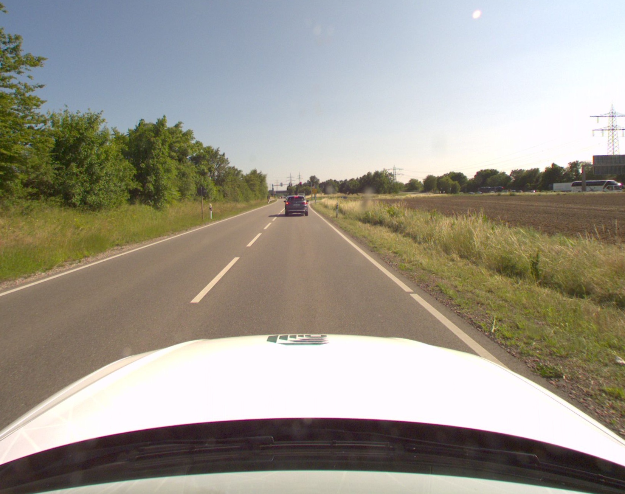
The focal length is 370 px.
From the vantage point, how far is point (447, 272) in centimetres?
730

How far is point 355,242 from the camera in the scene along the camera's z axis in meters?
12.1

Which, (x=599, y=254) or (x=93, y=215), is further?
(x=93, y=215)

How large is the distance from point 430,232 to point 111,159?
51.1ft

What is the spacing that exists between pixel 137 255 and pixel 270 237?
16.4 ft

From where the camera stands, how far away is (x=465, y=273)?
7355mm

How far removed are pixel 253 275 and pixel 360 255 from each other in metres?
3.44

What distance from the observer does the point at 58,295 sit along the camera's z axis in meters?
5.72

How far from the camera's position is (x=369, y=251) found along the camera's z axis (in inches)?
401

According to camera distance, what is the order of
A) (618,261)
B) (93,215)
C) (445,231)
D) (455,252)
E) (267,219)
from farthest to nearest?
1. (267,219)
2. (93,215)
3. (445,231)
4. (455,252)
5. (618,261)

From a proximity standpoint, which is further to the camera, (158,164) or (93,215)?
(158,164)

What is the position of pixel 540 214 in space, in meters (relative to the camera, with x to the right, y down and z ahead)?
(14.51, -2.16, 24.25)

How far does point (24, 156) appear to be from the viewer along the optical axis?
40.3 ft

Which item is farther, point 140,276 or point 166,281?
point 140,276

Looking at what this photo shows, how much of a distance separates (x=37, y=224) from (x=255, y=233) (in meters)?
7.77

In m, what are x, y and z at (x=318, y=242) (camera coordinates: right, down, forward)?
(0.16, -0.18, 12.09)

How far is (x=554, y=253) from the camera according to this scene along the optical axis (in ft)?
23.1

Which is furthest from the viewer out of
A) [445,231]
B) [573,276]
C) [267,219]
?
[267,219]

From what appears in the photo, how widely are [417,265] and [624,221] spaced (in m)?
16.6

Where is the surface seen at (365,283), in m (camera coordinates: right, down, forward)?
(0.89, 0.58, 6.51)

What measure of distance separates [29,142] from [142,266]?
766cm

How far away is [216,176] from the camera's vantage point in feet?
156

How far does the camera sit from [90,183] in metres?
17.7
